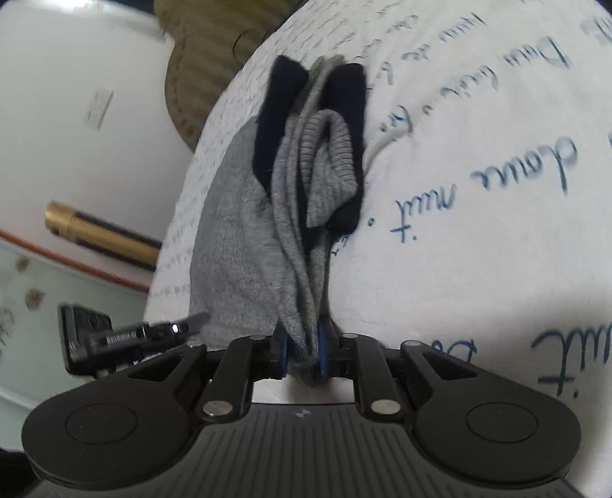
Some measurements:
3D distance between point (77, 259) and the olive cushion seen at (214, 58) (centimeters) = 112.8
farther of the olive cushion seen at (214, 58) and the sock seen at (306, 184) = olive cushion
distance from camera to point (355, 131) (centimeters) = 16.9
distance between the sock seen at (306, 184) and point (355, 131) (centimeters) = 5.0
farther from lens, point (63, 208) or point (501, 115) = point (63, 208)
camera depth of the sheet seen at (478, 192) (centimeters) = 10.2
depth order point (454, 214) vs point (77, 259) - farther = point (77, 259)
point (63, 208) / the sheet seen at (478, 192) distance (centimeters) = 126.1
